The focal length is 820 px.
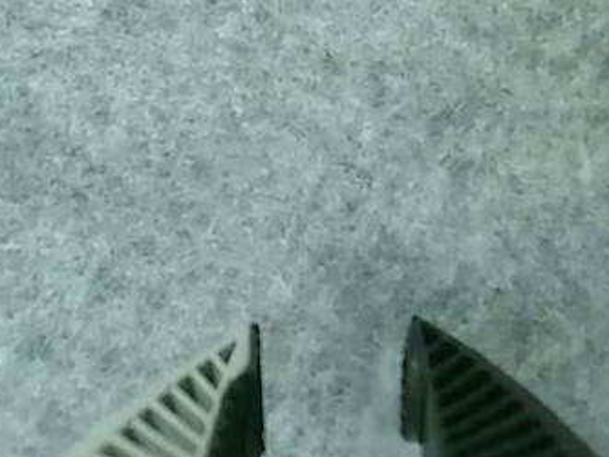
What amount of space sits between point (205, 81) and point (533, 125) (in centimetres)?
6.8

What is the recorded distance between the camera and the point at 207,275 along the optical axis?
167 mm

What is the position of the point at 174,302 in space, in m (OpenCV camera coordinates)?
(-0.026, 0.015, 0.167)

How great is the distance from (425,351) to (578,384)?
5.7 centimetres

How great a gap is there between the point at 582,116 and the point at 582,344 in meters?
0.046

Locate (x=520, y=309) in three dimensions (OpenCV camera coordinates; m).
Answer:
(0.043, 0.016, 0.163)

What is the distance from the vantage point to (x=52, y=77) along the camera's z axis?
174 mm

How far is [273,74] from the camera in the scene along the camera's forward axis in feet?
0.562

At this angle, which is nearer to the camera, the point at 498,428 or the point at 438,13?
the point at 498,428

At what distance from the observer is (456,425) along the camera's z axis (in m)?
0.102

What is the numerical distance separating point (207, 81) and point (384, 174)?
42mm

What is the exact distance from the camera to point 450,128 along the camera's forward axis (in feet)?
0.550

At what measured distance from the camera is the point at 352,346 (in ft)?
0.538

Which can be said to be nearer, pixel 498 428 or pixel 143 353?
pixel 498 428

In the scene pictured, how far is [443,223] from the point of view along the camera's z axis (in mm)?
166

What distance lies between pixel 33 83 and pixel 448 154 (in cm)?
8.7

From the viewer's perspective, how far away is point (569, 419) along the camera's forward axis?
0.526 ft

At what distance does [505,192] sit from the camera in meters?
0.166

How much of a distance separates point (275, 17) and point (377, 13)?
0.022 metres

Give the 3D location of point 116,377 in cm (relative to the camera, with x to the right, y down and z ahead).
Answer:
(-3.7, 2.9, 16.6)
